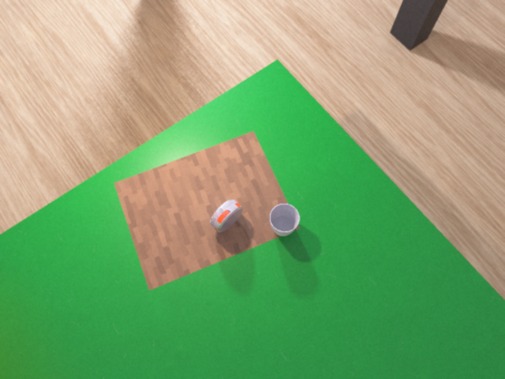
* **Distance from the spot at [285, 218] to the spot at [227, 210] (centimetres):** 16.5
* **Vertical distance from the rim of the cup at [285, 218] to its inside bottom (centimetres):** 6.8
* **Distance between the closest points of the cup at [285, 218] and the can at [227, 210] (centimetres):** 7.2
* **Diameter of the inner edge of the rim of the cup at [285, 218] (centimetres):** 6.9
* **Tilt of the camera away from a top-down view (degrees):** 22
